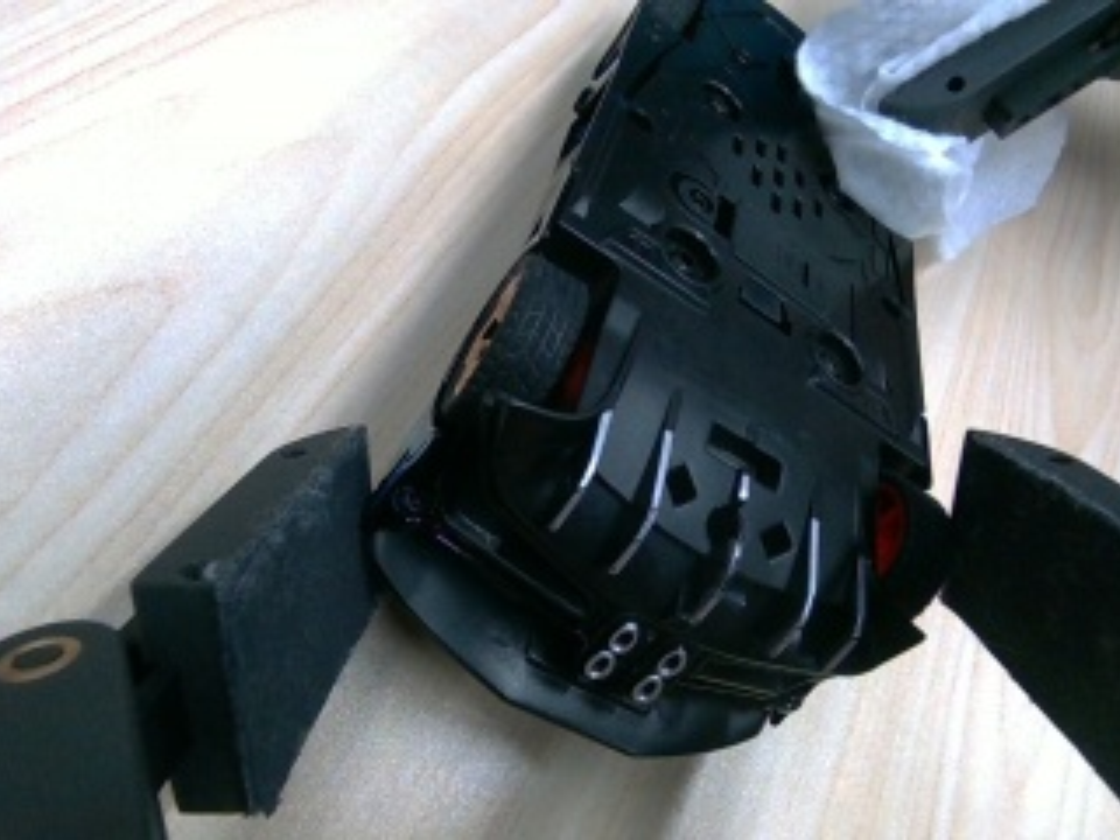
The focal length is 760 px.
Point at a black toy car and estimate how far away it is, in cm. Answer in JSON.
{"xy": [642, 533], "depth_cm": 7.5}
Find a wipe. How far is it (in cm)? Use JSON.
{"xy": [943, 183], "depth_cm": 12.9}
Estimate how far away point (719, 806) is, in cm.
11.5
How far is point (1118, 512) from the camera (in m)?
0.070
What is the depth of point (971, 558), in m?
0.089
